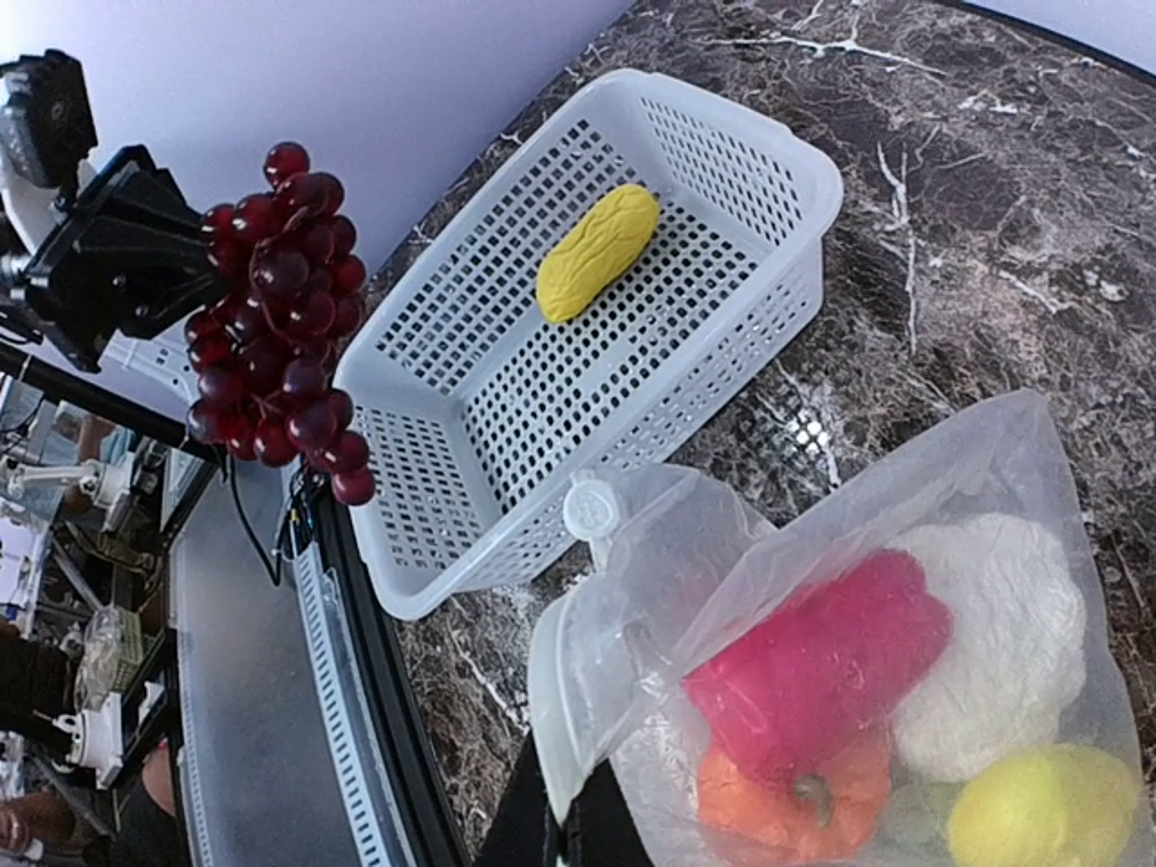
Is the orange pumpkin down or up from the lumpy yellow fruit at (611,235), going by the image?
Down.

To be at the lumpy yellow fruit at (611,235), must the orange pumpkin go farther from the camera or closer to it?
Farther.

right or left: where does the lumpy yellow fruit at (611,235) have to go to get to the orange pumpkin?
Right.

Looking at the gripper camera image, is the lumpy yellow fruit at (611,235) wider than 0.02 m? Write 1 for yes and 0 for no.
1

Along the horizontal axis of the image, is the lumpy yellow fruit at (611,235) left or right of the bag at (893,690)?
Left.

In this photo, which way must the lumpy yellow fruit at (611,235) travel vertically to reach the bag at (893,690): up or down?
Down.

